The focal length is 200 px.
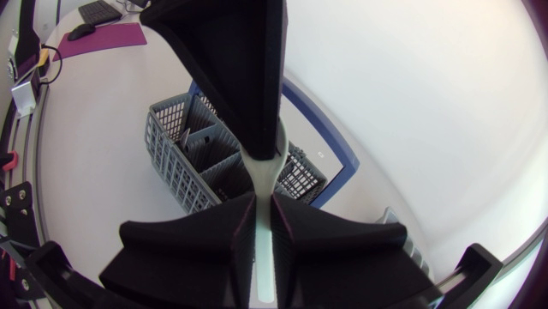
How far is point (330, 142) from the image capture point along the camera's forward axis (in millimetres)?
161

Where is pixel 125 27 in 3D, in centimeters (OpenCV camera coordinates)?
(-55.3, -46.1, 50.8)

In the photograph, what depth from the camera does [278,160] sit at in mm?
93

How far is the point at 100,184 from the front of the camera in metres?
0.213

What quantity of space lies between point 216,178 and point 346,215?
327 mm

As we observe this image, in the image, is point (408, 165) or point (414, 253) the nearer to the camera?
point (414, 253)

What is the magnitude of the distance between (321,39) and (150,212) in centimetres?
79.7

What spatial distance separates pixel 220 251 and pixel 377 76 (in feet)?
2.407

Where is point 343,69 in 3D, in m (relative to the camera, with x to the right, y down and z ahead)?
(0.297, -0.285, 0.667)

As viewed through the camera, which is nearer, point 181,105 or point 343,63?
point 181,105

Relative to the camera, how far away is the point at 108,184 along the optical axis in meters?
0.220

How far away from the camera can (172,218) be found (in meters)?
0.246

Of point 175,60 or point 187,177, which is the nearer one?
point 187,177

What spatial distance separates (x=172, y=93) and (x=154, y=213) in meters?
0.286

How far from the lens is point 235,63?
0.060 meters

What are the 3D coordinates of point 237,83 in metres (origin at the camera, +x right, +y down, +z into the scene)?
(-0.010, -0.021, 0.065)

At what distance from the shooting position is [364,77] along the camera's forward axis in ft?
2.036

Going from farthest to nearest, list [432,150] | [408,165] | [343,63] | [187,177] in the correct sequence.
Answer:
[343,63] > [408,165] > [432,150] > [187,177]

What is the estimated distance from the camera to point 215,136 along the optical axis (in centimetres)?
25.6

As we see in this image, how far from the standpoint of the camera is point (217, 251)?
39 mm

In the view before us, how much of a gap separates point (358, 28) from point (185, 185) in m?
0.743

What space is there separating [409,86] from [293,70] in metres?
0.496

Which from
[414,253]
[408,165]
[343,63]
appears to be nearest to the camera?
[414,253]
